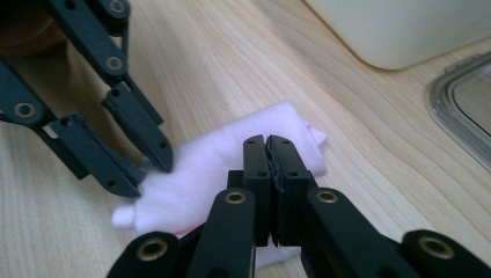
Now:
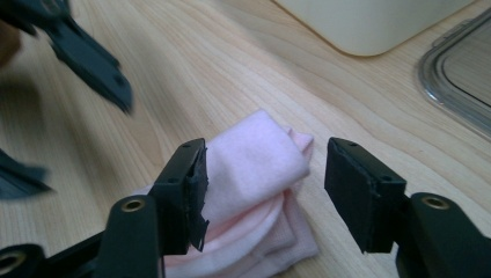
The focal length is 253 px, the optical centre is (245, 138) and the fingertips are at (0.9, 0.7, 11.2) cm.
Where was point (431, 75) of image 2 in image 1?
[441, 98]
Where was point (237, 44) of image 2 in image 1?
[260, 32]
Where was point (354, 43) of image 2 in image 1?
[375, 55]
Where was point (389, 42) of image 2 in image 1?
[406, 60]
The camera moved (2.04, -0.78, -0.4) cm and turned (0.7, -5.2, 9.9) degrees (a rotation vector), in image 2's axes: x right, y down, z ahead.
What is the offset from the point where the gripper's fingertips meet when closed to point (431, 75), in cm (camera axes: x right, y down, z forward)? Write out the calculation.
In image 1: (441, 98)
Lens distortion: small
With the camera's turn undone = (441, 98) rotated by (-0.7, 5.2, -9.9) degrees = (469, 61)
Shift in x = 469 - 431 = 38 px
Pixels from centre = 469 - 245 = 224 px
Depth = (focal length * move right - pixels from centre * move ahead) / shift = (253 * 2.04 - 224 * (-0.4)) / 38 = (516.12 - (-89.6)) / 38 = 605.72 / 38 = 15.9 cm
Right of the camera: about 11.9 cm
Down from the camera: about -4.0 cm
From the fingertips = (right, down, depth) - fingertips = (11.9, -4.0, 15.9) - (0.9, 0.7, 11.2) = (11.0, -4.7, 4.7) cm
Would the fingertips close on that exact spot? no
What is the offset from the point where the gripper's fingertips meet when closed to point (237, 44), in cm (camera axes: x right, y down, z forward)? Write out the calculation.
In image 1: (260, 32)
Lens distortion: small
With the camera's turn undone = (260, 32) rotated by (-0.7, 5.2, -9.9) degrees = (265, 32)
Shift in x = 265 - 237 = 28 px
Pixels from centre = 265 - 245 = 20 px
Depth = (focal length * move right - pixels from centre * move ahead) / shift = (253 * 2.04 - 20 * (-0.4)) / 28 = (516.12 - (-8)) / 28 = 524.12 / 28 = 18.7 cm
Right of the camera = (x - centre x) * depth / focal length = (237 - 245) * 18.7 / 253 = -0.6 cm
Down from the camera = (y - centre y) * depth / focal length = (44 - 138) * 18.7 / 253 = -6.9 cm
From the fingertips = (right, down, depth) - fingertips = (-0.6, -6.9, 18.7) - (0.9, 0.7, 11.2) = (-1.5, -7.6, 7.5) cm
Would the fingertips close on that exact spot? no
